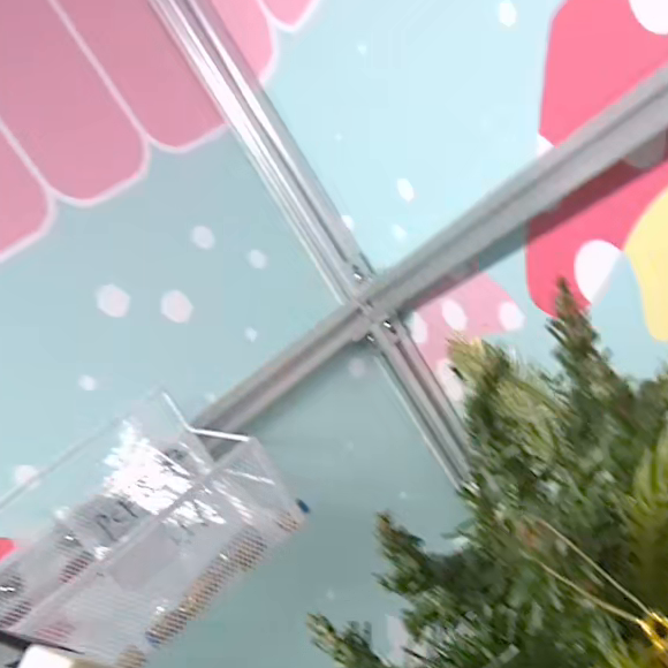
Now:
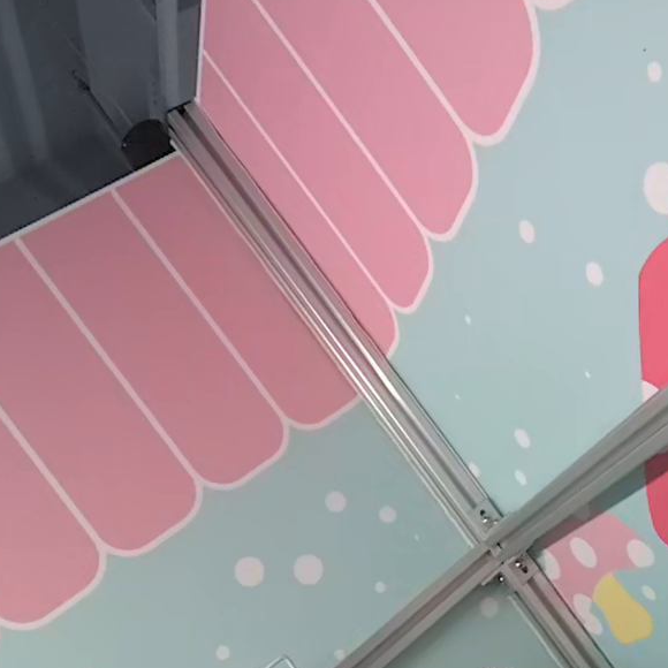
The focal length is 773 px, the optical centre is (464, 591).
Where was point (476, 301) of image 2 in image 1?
[373, 27]
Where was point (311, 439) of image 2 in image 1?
[175, 163]
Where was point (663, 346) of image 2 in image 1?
[564, 100]
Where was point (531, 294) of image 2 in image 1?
[436, 26]
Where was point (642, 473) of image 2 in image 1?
[523, 233]
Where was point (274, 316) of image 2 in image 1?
[128, 10]
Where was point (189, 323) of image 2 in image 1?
out of view
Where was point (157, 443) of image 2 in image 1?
out of view
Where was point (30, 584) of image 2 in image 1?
out of view
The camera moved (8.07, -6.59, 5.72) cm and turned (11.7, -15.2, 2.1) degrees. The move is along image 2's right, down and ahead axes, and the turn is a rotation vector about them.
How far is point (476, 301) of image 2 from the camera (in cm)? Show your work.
Same point in image 1: (373, 27)
Lens distortion: small, but non-square pixels can throw off triangulation
Depth by eye ≈ 64.5 cm
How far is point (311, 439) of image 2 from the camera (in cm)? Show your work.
Same point in image 1: (175, 163)
Lens distortion: small, but non-square pixels can throw off triangulation
Depth by eye ≈ 79.1 cm
